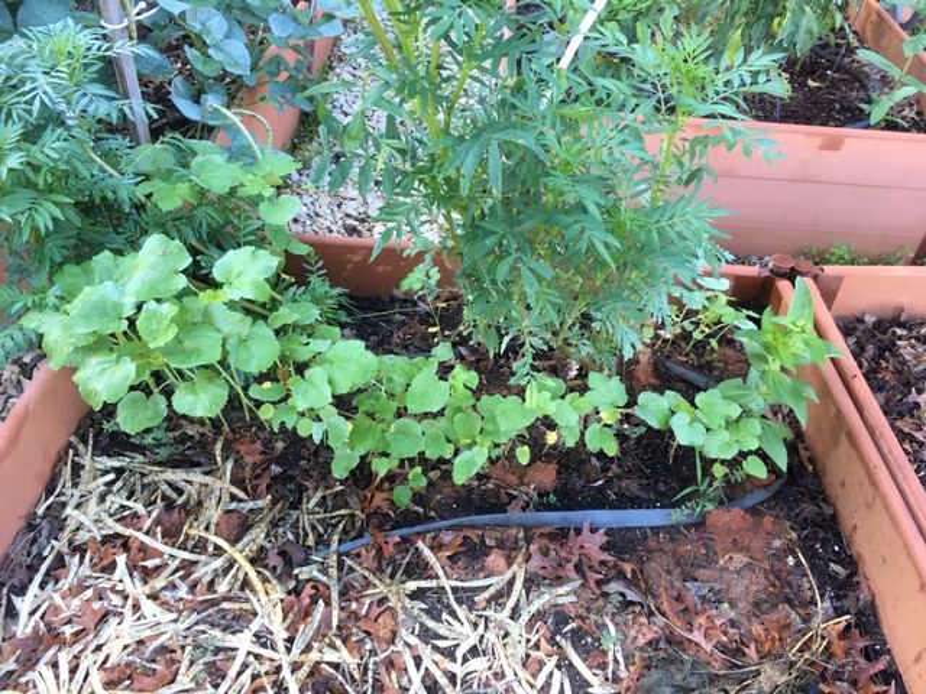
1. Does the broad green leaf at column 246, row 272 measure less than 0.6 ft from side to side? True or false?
true
